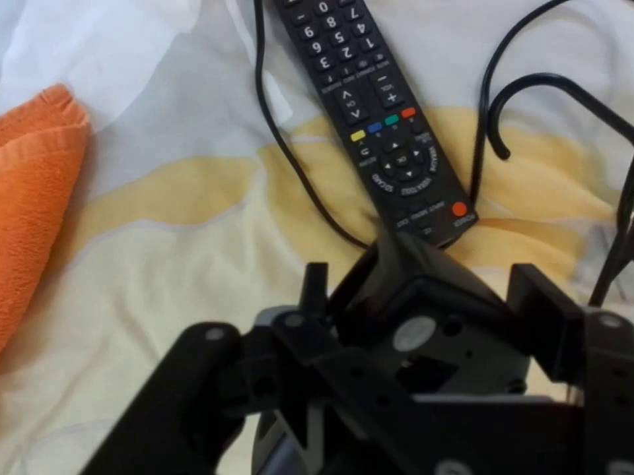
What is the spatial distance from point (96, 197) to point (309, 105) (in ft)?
0.45

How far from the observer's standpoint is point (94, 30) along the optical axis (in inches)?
11.58

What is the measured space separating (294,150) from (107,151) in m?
0.11

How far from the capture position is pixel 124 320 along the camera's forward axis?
0.28 m

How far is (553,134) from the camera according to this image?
0.29 metres

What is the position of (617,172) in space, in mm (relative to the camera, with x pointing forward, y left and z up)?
(286, -180, 39)

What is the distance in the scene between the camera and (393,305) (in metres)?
0.14

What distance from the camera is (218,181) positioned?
287 millimetres

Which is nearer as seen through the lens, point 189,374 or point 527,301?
point 189,374

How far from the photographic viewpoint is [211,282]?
280 millimetres

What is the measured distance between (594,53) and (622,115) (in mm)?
42

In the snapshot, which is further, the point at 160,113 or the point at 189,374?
the point at 160,113

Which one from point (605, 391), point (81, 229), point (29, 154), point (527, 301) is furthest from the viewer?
point (81, 229)

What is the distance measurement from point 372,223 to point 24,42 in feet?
0.77

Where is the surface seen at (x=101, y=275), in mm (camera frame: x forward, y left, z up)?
(277, 122, -22)

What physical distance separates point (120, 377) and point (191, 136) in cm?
14.4

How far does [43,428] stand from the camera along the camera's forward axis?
0.878 ft

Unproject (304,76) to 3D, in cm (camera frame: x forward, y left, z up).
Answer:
(29.5, 0.7, 9.8)

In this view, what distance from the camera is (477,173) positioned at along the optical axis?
0.28 m

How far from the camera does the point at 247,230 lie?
0.929 ft

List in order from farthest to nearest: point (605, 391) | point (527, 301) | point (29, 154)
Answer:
point (29, 154) → point (527, 301) → point (605, 391)

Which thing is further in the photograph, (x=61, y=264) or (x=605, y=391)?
(x=61, y=264)

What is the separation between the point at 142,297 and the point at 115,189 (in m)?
0.07
